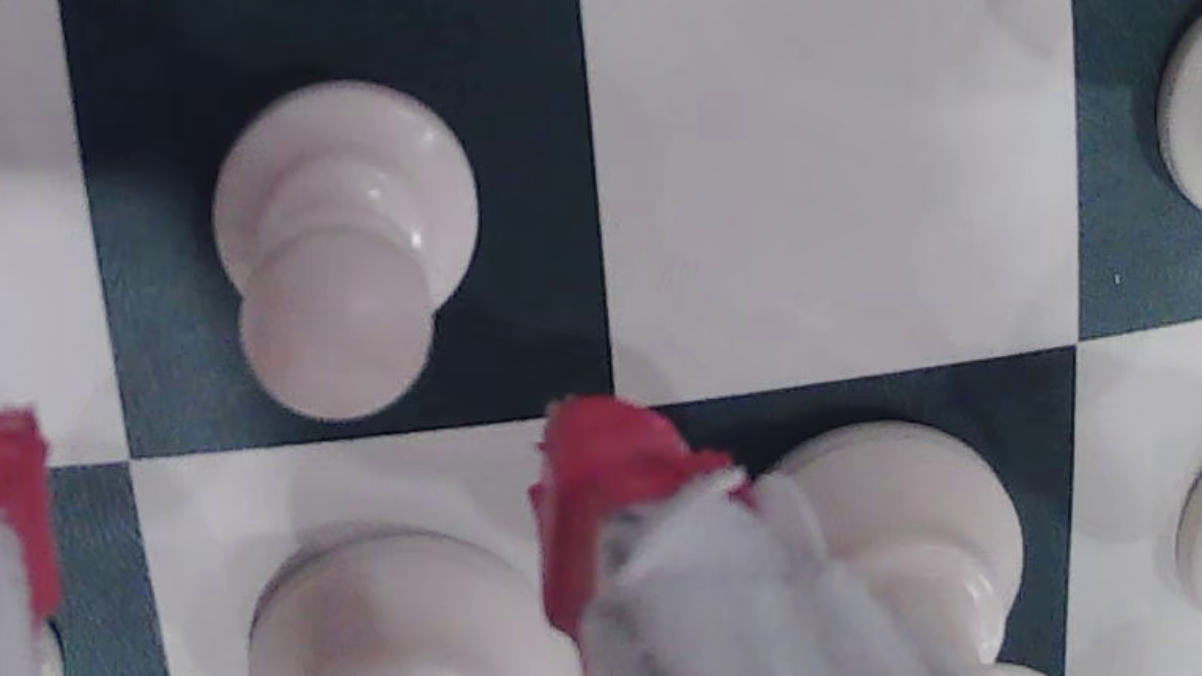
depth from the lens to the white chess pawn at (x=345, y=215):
128 mm
